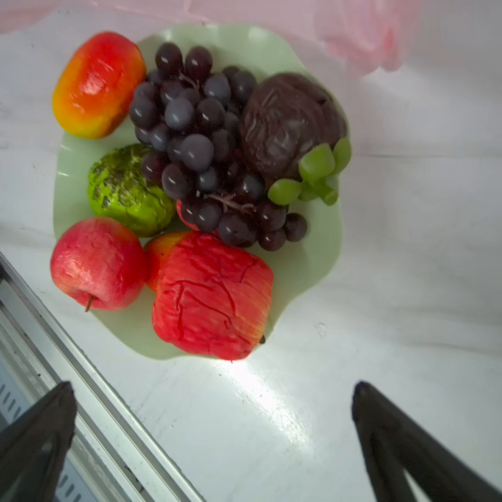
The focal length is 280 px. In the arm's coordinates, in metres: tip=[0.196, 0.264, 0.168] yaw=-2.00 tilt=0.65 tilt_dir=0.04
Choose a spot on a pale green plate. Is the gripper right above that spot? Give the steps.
Pale green plate: pixel (245, 46)
Going straight down, the gripper lands at: (242, 351)
Error right in the image ≈ -0.001 m
Error up in the image ≈ 0.183 m
Image right, in the arm's axes = (cos(yaw), sin(yaw)) = (cos(-2.00), sin(-2.00)) = (-0.416, -0.909)
Image up, in the arm's axes = (-sin(yaw), cos(yaw)) = (0.909, -0.416)
Move = error right × image right + error up × image up = -0.001 × (-0.416, -0.909) + 0.183 × (0.909, -0.416) = (0.167, -0.075) m
Target = tip + move = (0.196, 0.264) + (0.167, -0.075) = (0.363, 0.189) m
Distance to move = √(0.167² + (-0.075)²) = 0.183 m
Lined up (within 0.02 m)? 0.183 ≥ 0.02, so no
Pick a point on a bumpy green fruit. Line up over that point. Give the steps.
Bumpy green fruit: pixel (128, 199)
Going straight down, the gripper lands at: (242, 351)
Error right in the image ≈ -0.083 m
Error up in the image ≈ 0.086 m
Image right, in the arm's axes = (cos(yaw), sin(yaw)) = (cos(-2.00), sin(-2.00)) = (-0.416, -0.909)
Image up, in the arm's axes = (-sin(yaw), cos(yaw)) = (0.909, -0.416)
Move = error right × image right + error up × image up = -0.083 × (-0.416, -0.909) + 0.086 × (0.909, -0.416) = (0.113, 0.040) m
Target = tip + move = (0.196, 0.264) + (0.113, 0.040) = (0.309, 0.304) m
Distance to move = √(0.113² + 0.040²) = 0.120 m
Lined up before moving (within 0.02 m)? 0.120 ≥ 0.02, so no
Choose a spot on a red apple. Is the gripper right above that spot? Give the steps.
Red apple: pixel (97, 264)
Going straight down, the gripper lands at: (242, 351)
Error right in the image ≈ -0.087 m
Error up in the image ≈ 0.044 m
Image right, in the arm's axes = (cos(yaw), sin(yaw)) = (cos(-2.00), sin(-2.00)) = (-0.416, -0.909)
Image up, in the arm's axes = (-sin(yaw), cos(yaw)) = (0.909, -0.416)
Move = error right × image right + error up × image up = -0.087 × (-0.416, -0.909) + 0.044 × (0.909, -0.416) = (0.076, 0.061) m
Target = tip + move = (0.196, 0.264) + (0.076, 0.061) = (0.272, 0.325) m
Distance to move = √(0.076² + 0.061²) = 0.097 m
Lined up (within 0.02 m)? 0.097 ≥ 0.02, so no
